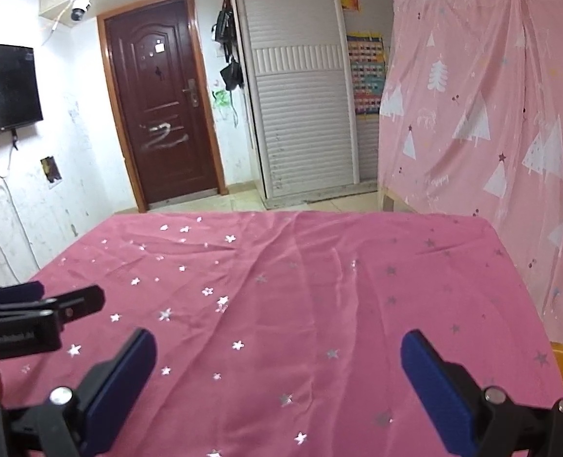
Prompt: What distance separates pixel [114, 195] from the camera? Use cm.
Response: 262.8 cm

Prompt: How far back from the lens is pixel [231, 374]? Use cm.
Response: 16.9 cm

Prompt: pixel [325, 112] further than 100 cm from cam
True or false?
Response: true

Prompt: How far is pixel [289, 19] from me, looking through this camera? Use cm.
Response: 176.3 cm

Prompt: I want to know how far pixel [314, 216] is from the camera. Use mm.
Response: 359 mm

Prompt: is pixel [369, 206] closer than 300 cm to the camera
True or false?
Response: true

